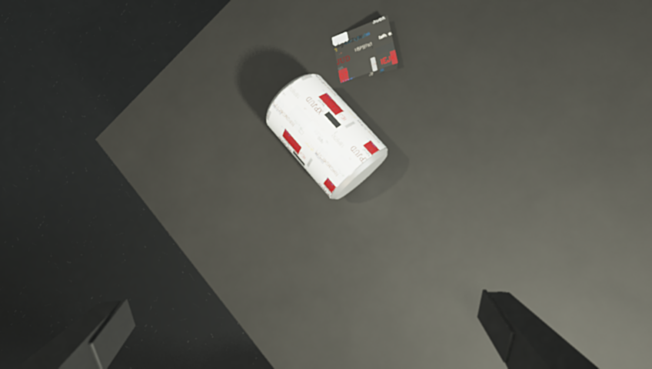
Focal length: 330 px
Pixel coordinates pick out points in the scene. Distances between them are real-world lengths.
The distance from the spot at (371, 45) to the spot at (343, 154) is 5.8 inches.
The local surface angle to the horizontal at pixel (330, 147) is 7 deg.
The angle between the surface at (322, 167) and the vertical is 54 deg.
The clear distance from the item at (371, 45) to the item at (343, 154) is 1.1 inches.
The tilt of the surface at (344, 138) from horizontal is 16 deg.
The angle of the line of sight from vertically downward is 11 deg.
